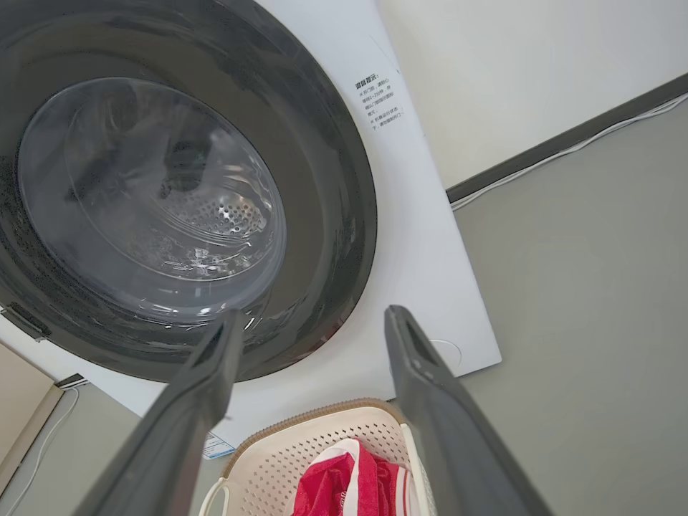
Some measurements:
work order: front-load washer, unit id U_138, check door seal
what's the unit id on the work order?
the unit id is U_138.
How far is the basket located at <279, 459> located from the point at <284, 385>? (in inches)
4.4
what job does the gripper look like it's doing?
probably loading or unloading laundry
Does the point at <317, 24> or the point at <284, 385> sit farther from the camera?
point at <284, 385>
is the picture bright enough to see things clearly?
yes, it's evenly lit and most things are clear, though the gripper fingers look a bit blurry.
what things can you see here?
washing machine, laundry basket, red and white clothing, gripper fingers, white cables
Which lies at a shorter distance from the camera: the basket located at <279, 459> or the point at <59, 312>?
point at <59, 312>
